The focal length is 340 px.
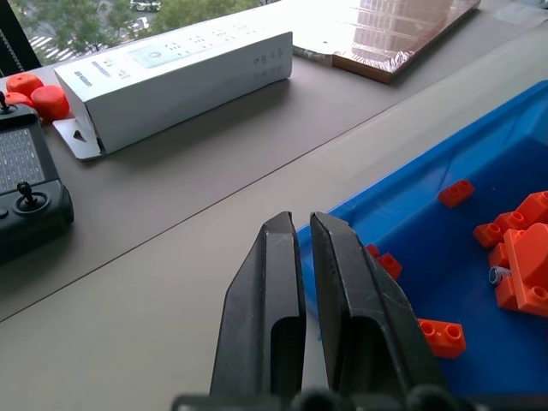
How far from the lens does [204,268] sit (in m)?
0.234

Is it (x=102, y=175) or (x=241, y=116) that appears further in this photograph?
(x=241, y=116)

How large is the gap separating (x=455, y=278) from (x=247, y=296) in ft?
0.684

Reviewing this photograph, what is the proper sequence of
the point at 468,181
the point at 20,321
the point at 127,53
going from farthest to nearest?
the point at 127,53 > the point at 468,181 > the point at 20,321

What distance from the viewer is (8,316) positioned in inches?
8.23

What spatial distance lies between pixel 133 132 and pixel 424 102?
1.021 ft

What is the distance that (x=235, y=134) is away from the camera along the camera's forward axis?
13.33 inches

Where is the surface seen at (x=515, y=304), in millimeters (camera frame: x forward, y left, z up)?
(208, -150, -61)

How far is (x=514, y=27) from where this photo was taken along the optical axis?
1.732ft

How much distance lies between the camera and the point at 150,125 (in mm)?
326

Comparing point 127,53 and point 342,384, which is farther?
point 127,53

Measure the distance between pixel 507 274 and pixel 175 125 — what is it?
1.030ft

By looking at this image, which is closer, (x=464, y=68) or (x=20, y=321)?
(x=20, y=321)

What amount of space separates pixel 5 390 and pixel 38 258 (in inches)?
3.42

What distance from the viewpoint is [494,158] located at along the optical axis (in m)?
0.311

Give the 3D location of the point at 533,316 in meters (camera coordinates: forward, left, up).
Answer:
(0.210, -0.164, -0.069)

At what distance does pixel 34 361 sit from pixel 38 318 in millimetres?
28

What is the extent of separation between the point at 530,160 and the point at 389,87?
16.7 cm

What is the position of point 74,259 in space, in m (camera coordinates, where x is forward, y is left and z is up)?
(0.237, 0.142, -0.037)

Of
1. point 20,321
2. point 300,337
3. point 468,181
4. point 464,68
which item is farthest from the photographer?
point 464,68

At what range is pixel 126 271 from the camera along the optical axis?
0.762ft

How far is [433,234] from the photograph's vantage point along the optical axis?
251 mm

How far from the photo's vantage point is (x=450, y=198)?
0.872ft
